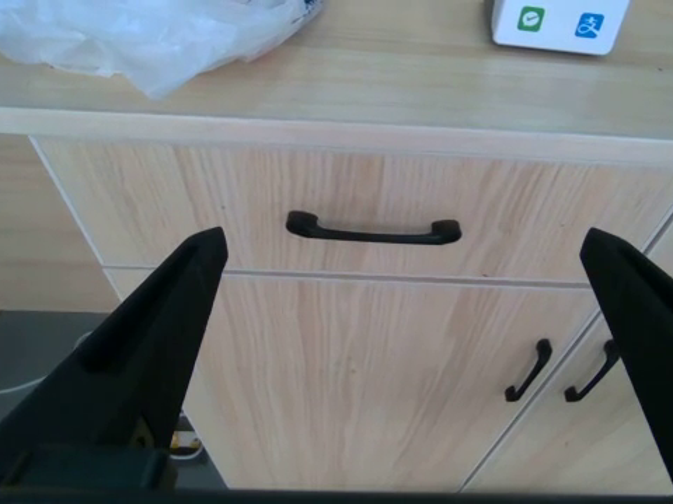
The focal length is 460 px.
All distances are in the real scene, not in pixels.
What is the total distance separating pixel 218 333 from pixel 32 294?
96.2 cm

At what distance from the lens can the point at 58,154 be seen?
0.331 meters

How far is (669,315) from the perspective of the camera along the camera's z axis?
0.088m

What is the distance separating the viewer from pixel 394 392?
0.571 metres

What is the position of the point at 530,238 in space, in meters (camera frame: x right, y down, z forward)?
(0.163, -0.011, 0.372)

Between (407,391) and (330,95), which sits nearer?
(330,95)

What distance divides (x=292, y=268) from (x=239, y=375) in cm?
20.2

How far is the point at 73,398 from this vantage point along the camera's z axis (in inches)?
2.95

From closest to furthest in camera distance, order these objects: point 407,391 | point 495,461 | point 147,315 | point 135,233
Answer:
1. point 147,315
2. point 135,233
3. point 407,391
4. point 495,461

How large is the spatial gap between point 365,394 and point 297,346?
0.130 m

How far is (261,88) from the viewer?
30.2cm

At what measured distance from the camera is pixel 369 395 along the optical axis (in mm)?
576

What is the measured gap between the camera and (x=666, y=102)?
30.0cm

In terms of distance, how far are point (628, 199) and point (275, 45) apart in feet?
0.922

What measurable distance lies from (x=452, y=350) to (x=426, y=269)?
0.145m

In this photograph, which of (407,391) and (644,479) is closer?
(407,391)

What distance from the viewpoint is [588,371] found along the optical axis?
0.525 metres

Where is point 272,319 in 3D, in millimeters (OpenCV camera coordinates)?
(-65, 70, 472)

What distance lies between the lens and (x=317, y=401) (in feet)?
1.921

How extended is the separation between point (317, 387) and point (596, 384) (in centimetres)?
32.6

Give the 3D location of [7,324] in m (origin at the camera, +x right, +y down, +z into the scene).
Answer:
(-0.919, 0.203, 1.346)

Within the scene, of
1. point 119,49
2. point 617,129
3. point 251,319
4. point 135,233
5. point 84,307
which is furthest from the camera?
point 84,307

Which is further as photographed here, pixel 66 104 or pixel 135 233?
pixel 135 233
